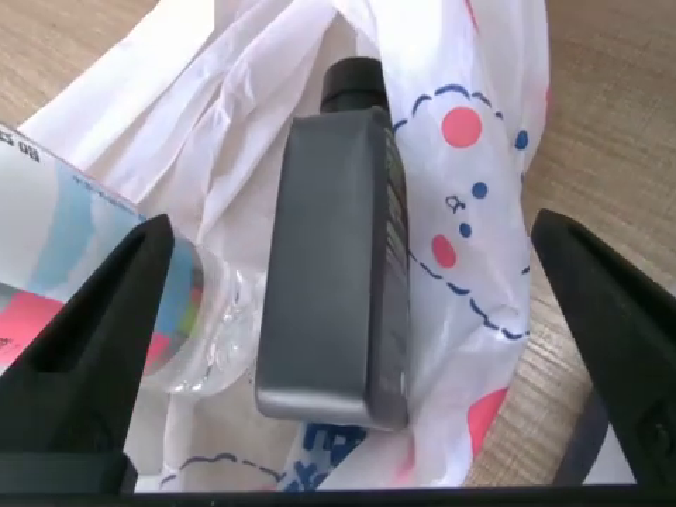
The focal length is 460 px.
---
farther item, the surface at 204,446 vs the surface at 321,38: the surface at 321,38
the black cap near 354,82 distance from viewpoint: 0.17 m
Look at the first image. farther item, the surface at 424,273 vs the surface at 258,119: the surface at 258,119
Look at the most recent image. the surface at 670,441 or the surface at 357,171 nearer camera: the surface at 670,441
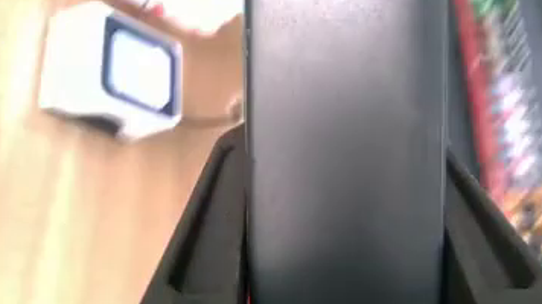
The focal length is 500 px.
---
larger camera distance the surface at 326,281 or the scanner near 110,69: the scanner near 110,69
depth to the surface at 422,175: 0.08 m
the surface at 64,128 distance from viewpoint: 0.48 m
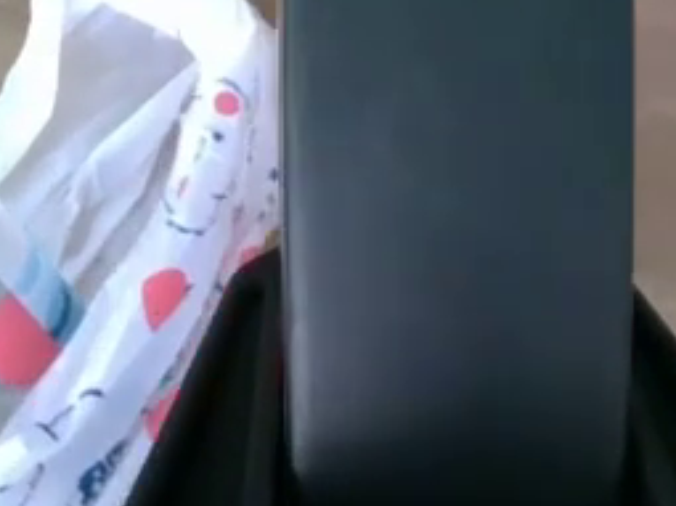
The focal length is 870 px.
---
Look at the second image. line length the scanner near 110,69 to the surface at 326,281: 0.41 m
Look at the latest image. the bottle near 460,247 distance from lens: 0.08 m
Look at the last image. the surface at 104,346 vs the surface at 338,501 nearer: the surface at 338,501
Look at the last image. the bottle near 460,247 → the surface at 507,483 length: 0.02 m
